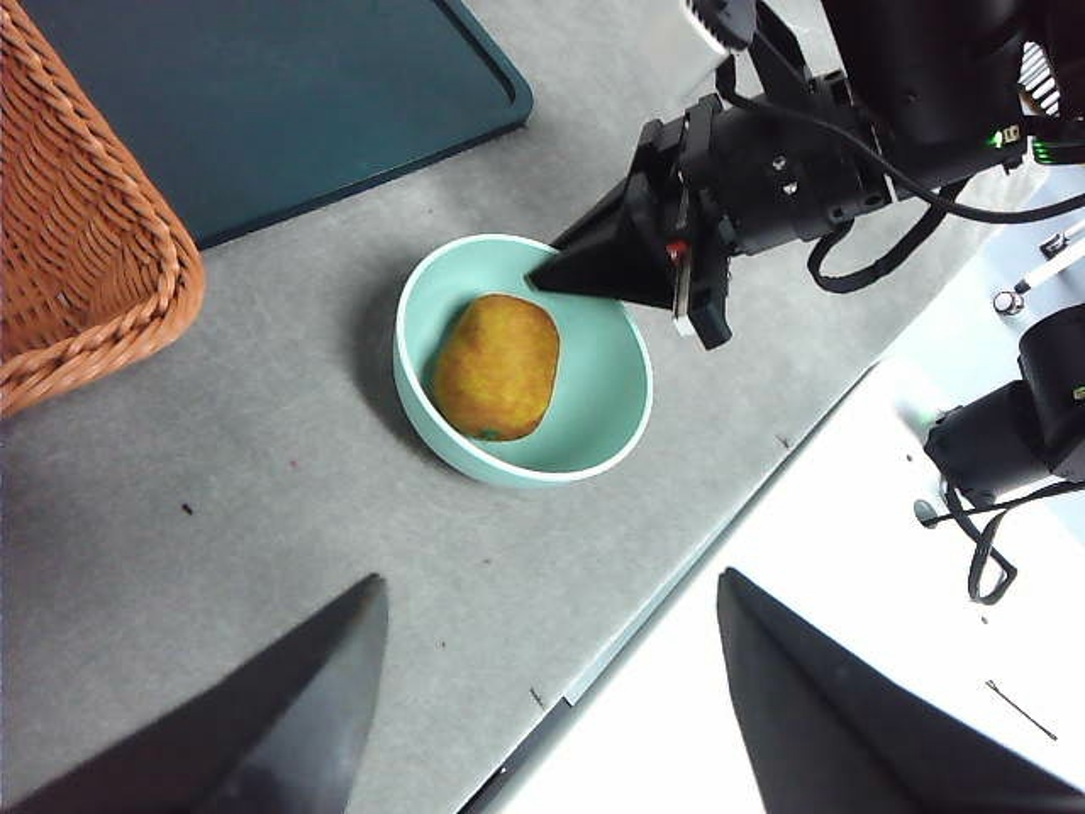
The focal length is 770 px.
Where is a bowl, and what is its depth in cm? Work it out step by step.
Location: (611, 407)
Endpoints: (392, 361), (650, 361)
Apparent span = 650 - 392 = 258 px
True span ≈ 12.0 cm
Distance from the camera = focal length × true span / apparent span = 770 × 12.0 / 258 = 35.8 cm
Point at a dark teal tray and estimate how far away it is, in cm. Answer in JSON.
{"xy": [272, 85], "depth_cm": 39.5}
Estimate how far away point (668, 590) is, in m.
0.38
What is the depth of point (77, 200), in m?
0.28
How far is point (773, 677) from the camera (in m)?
0.10
